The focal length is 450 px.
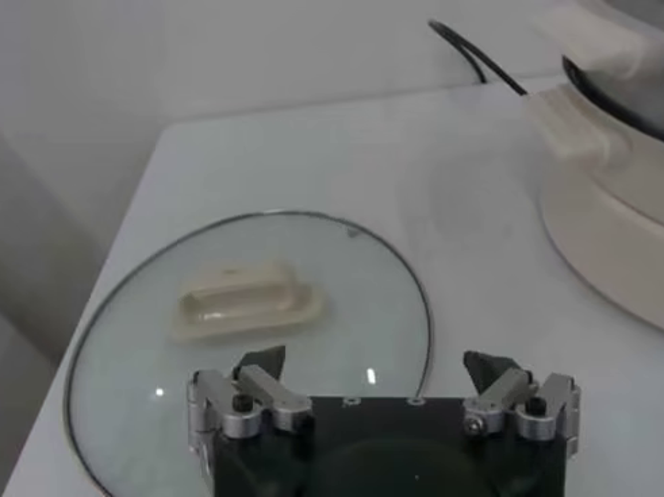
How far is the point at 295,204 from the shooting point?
472 mm

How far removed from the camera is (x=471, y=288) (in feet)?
1.21

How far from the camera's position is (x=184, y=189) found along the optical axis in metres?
0.51

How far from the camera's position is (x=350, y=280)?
38.2cm

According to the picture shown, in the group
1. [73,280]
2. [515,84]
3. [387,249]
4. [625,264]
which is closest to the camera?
[625,264]

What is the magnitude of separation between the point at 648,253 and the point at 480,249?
134 millimetres

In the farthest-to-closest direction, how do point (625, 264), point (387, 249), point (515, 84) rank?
1. point (515, 84)
2. point (387, 249)
3. point (625, 264)

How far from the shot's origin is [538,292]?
357 millimetres

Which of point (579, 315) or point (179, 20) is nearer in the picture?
point (579, 315)

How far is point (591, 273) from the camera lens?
33.9cm

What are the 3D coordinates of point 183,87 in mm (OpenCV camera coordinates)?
(-196, -213, 596)

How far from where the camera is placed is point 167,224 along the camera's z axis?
0.47 metres

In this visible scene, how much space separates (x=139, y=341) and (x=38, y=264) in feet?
1.77

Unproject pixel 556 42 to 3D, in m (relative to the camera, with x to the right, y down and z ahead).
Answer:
(0.131, -0.121, 0.253)

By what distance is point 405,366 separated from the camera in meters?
0.32

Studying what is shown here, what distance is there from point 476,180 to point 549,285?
149mm

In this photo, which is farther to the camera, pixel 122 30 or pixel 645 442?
pixel 122 30

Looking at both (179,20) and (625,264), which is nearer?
(625,264)

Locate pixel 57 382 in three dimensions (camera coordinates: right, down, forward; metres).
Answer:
(-0.209, 0.103, 0.346)

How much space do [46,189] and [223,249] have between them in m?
0.42

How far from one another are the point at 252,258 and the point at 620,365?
0.31 m

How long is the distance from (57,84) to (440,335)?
56.7 cm

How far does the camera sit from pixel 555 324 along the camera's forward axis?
1.096ft
